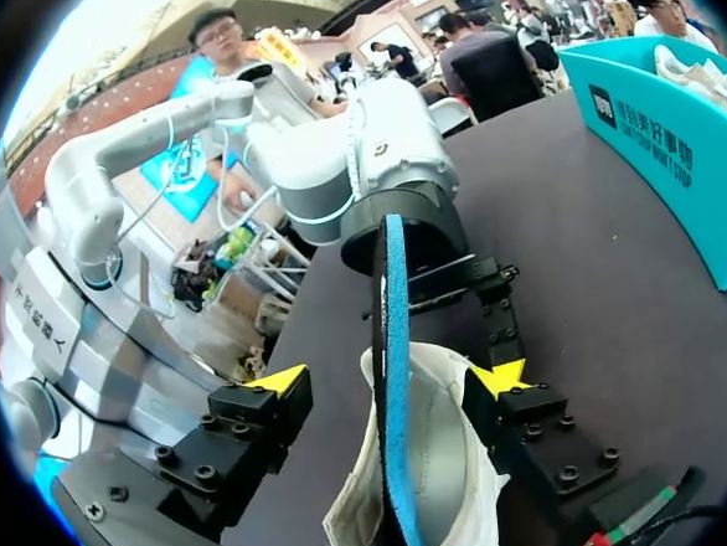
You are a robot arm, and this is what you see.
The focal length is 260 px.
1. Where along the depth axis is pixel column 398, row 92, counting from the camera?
The camera's distance to pixel column 398, row 92 comes out to 10.1 in.
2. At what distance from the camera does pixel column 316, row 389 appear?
Pixel column 316, row 389 sits 12.9 in from the camera.
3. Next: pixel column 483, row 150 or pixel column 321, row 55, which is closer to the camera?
Between pixel column 483, row 150 and pixel column 321, row 55, the one that comes first in depth is pixel column 483, row 150.
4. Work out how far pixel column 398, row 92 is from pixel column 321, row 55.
The straight-line distance between pixel column 398, row 92 and pixel column 321, row 55 is 251.4 in.
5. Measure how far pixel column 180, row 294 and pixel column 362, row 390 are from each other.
Going straight from pixel column 180, row 294 to pixel column 362, row 390 covers 91.2 in.
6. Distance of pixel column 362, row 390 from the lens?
Looking through the camera, pixel column 362, row 390 is about 10.8 in away.
